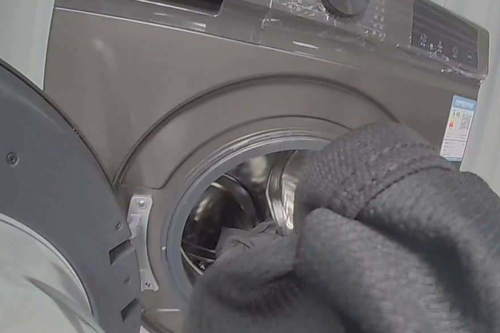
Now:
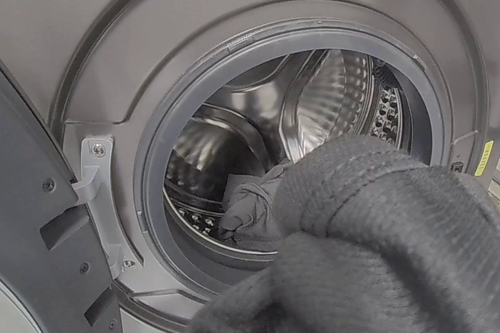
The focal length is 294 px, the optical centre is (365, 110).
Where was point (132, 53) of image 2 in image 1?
[172, 147]
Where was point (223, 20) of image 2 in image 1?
[230, 130]
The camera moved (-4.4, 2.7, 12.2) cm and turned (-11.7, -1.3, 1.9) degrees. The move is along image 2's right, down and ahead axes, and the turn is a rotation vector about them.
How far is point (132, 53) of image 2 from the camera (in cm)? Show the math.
Match in image 1: (172, 147)
Lens distortion: too large to triangulate
Depth by eye ≈ 15.8 cm
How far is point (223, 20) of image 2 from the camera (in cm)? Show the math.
Match in image 1: (230, 130)
Lens distortion: too large to triangulate
Depth by eye ≈ 18.4 cm
